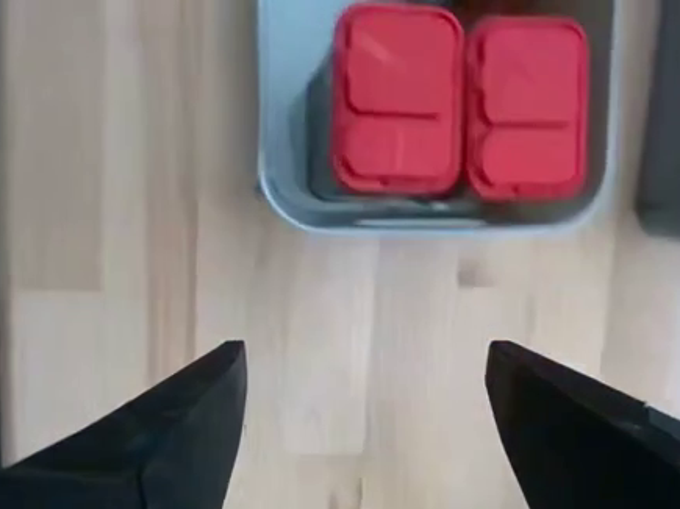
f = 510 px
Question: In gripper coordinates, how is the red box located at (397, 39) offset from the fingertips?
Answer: Right 1.6cm, up 7.3cm, forward 10.3cm.

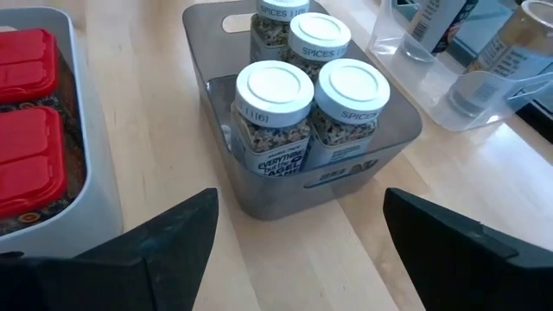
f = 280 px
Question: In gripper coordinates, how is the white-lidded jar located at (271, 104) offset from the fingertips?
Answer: Left 1.3cm, up 2.7cm, forward 6.0cm.

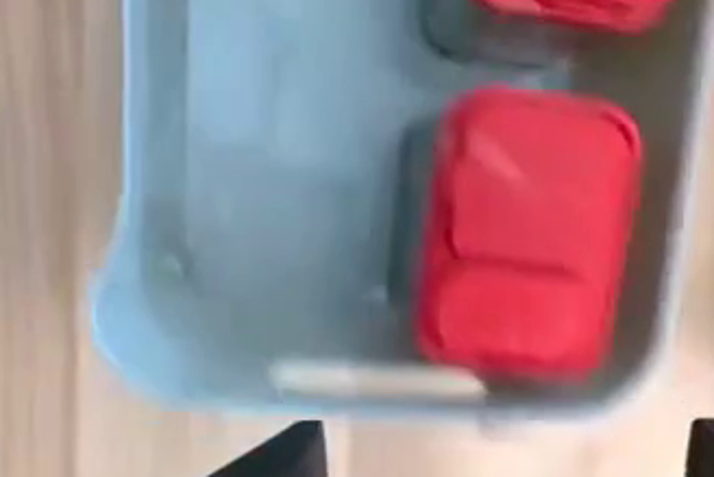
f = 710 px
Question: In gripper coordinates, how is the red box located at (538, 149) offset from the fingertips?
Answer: Right 1.3cm, up 4.0cm, forward 7.1cm.

